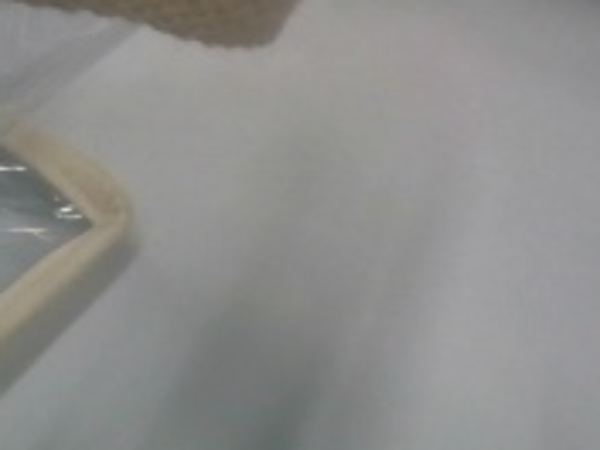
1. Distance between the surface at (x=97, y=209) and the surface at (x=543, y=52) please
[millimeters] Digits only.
205
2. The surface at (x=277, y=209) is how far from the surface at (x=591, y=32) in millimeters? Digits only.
197
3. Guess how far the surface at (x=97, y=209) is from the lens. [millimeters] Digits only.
165
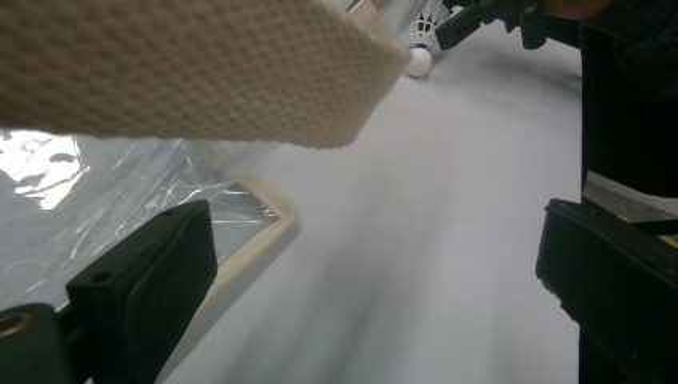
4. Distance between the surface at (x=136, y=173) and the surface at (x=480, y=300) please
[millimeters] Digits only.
184
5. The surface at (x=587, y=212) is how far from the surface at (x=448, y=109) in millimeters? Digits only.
233
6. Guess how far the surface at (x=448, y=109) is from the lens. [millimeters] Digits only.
299
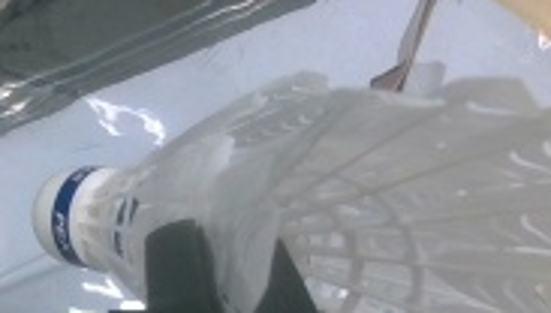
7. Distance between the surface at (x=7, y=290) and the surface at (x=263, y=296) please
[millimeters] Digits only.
216
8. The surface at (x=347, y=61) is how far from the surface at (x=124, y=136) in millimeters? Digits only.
127
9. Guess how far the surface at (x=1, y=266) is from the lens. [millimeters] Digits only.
275
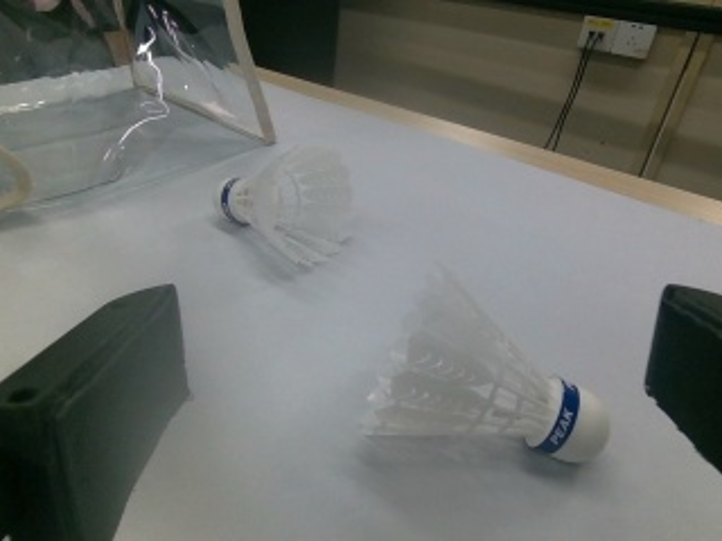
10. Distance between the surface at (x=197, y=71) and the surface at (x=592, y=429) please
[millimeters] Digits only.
325
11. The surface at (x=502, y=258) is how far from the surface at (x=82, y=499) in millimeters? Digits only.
251
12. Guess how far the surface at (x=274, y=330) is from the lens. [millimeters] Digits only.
219
